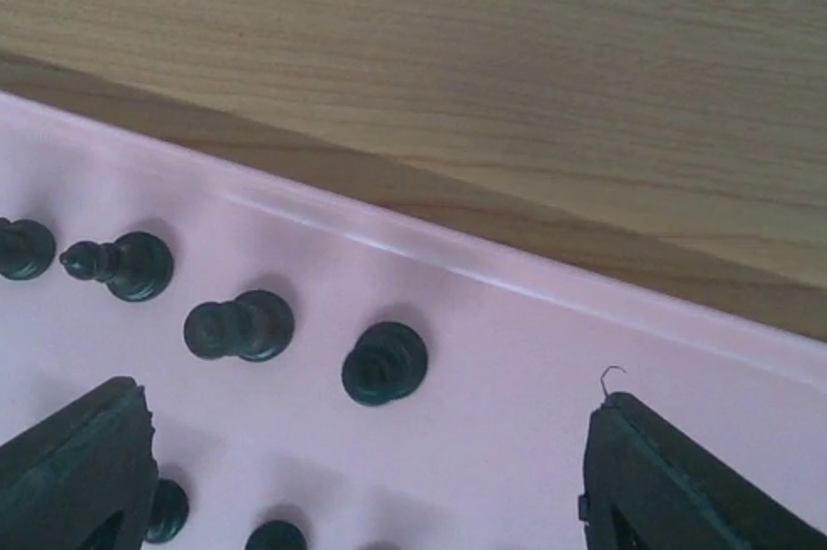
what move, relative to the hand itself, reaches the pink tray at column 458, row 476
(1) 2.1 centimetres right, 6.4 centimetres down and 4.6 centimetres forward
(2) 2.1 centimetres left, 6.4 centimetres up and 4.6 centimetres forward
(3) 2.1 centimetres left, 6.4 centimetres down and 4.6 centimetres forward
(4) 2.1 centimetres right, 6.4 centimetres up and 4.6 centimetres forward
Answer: 1
